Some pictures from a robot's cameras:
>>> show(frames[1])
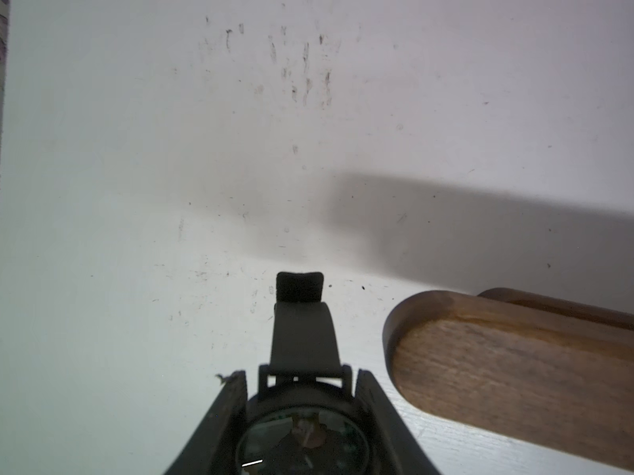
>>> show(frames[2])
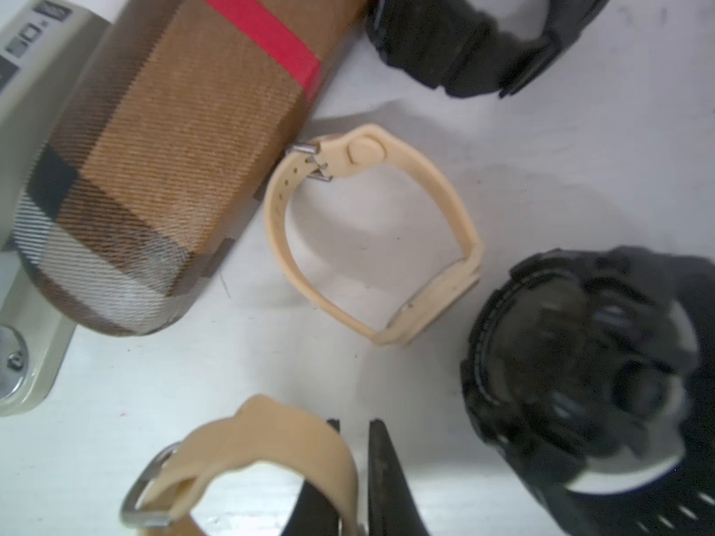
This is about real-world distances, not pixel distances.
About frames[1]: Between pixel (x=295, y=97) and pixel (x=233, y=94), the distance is 49 mm.
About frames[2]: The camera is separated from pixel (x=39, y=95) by 92 mm.
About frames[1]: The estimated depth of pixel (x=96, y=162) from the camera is 217 mm.
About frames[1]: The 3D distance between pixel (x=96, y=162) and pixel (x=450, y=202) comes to 284 mm.
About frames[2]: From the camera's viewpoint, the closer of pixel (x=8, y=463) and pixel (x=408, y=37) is pixel (x=408, y=37).
